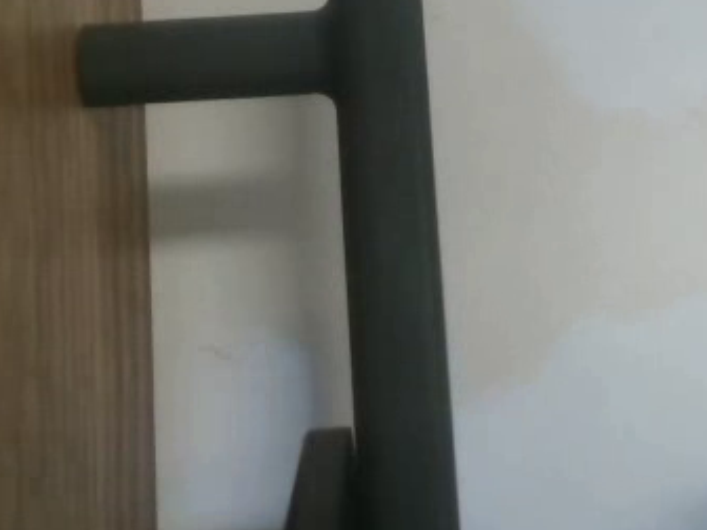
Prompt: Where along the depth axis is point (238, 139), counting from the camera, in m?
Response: ~0.274 m.

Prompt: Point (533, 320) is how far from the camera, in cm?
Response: ~26.3 cm.

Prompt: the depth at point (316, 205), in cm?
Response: ~27.0 cm.

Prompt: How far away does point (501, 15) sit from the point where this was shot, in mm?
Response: ~276 mm.

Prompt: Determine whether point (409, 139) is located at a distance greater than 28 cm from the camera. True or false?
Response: False.

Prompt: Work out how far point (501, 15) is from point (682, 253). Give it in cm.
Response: ~6.5 cm.

